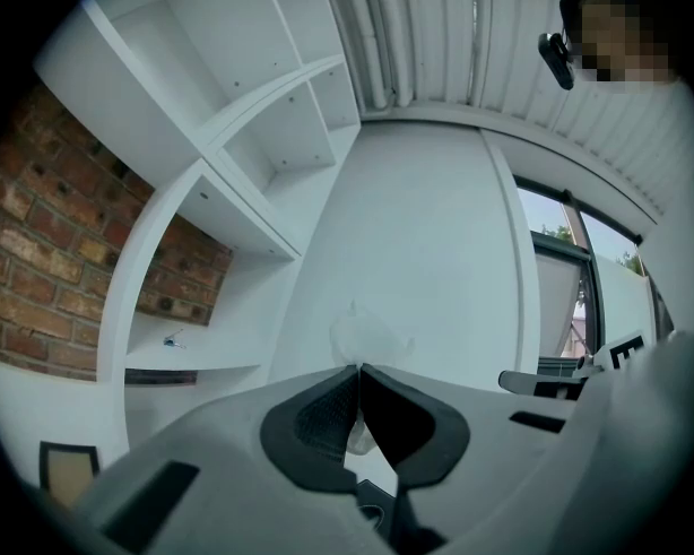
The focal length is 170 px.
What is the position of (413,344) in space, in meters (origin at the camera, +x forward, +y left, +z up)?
(0.553, -0.232, -0.234)

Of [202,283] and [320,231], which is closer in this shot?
[202,283]

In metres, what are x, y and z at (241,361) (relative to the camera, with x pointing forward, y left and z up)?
(0.269, 0.196, -0.154)

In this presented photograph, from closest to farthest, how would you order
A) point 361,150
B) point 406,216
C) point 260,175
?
point 260,175
point 406,216
point 361,150

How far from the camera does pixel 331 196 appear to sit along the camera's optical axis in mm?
900

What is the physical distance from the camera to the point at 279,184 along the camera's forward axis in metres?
0.503

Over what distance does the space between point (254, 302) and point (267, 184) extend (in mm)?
404

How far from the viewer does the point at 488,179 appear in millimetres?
723

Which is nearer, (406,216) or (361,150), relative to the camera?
(406,216)

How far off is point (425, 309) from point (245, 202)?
24.16 inches

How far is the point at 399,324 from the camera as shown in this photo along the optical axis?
0.589 metres

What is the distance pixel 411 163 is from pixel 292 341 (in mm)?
1147

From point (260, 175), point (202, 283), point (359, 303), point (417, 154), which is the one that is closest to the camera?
point (202, 283)

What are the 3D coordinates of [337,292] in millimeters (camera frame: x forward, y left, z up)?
(690, 39, -60)

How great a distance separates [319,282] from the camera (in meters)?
0.726

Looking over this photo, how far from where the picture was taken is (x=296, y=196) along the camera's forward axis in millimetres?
459

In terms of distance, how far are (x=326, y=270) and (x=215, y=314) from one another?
0.455 metres

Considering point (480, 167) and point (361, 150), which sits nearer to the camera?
point (480, 167)

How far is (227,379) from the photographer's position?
0.318 m

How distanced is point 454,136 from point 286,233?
1.437 meters

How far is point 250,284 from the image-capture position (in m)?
0.392

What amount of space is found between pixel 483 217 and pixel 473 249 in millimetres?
203

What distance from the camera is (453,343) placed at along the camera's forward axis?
0.520 meters
